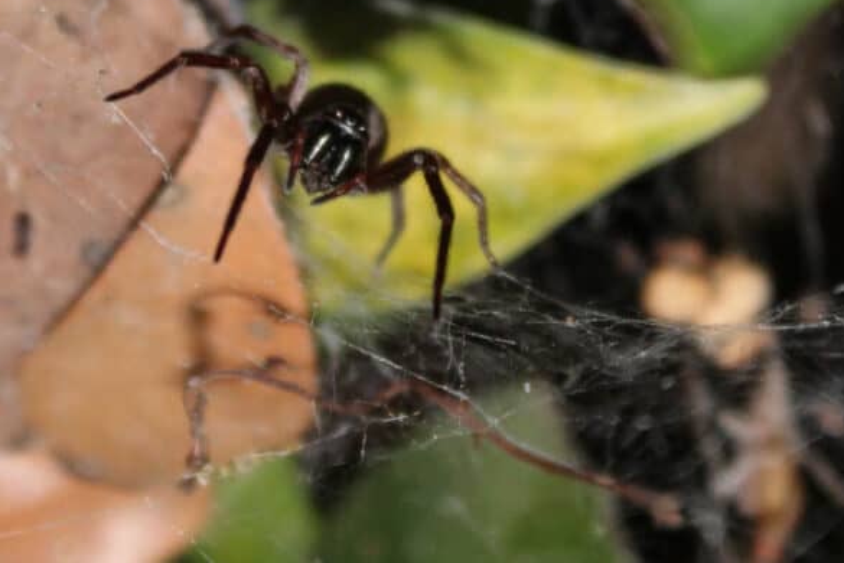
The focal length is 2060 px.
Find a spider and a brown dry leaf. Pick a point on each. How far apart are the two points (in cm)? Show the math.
Spider: at (329, 145), depth ≈ 10.4 cm
Brown dry leaf: at (181, 331), depth ≈ 10.0 cm
Gap in the image plane ≈ 1.1 cm
Depth gap = 10.4 - 10.0 = 0.4 cm
Total distance = sqrt(gap in the image plane^2 + depth gap^2) = sqrt(1.1^2 + 0.4^2) = 1.2 cm
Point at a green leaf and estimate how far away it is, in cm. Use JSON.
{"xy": [484, 130], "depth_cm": 11.0}
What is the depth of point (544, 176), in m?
0.111
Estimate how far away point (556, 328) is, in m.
0.104
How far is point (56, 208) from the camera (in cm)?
9.9
